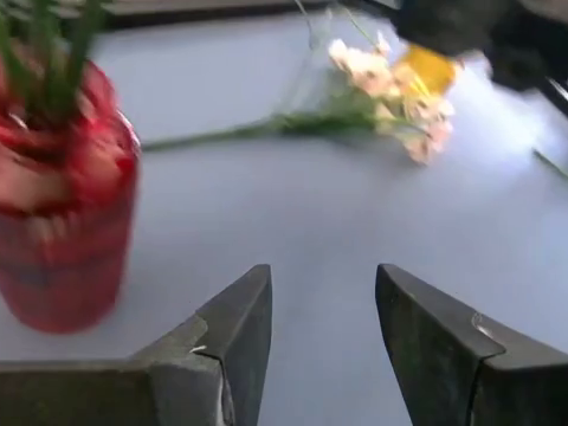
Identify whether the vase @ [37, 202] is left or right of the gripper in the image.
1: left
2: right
1: left
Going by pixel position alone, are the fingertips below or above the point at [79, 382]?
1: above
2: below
1: above
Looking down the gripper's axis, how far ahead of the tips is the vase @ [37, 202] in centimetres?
0.7 centimetres.
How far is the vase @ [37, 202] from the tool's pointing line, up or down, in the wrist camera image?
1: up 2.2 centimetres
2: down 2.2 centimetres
1: up 2.2 centimetres
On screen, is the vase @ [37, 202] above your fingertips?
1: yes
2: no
1: yes
